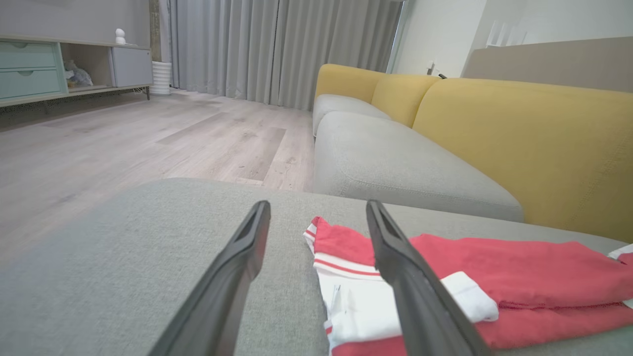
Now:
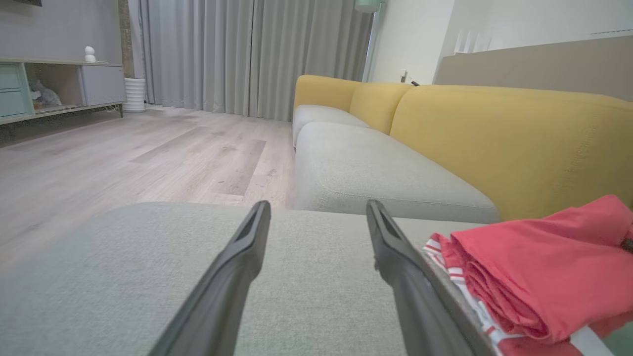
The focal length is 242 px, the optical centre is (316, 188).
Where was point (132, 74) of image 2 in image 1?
[159, 58]
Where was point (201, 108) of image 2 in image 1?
[223, 94]
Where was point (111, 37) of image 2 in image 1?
[140, 20]
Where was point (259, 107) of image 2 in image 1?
[280, 95]
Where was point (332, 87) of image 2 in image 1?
[355, 77]
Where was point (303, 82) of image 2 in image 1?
[325, 71]
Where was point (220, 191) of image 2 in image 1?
[240, 175]
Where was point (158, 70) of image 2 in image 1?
[184, 55]
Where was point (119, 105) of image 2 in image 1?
[146, 87]
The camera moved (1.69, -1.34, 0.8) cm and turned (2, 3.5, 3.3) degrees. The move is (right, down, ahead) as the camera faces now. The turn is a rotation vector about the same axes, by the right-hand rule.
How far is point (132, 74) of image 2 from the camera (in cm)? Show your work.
In image 1: (159, 58)
Lens distortion: small
With the camera's turn undone = (159, 58) rotated by (-2, -3.5, -3.3) degrees = (133, 73)
Shift in x = 133 - 132 = 1 px, too small to triangulate
Depth by eye ~ 257.5 cm
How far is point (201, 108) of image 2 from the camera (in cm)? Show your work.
In image 1: (223, 94)
Lens distortion: small
With the camera's turn undone = (223, 94) rotated by (-2, -3.5, -3.3) degrees = (202, 107)
Shift in x = 202 - 201 = 1 px, too small to triangulate
Depth by eye ~ 339.6 cm
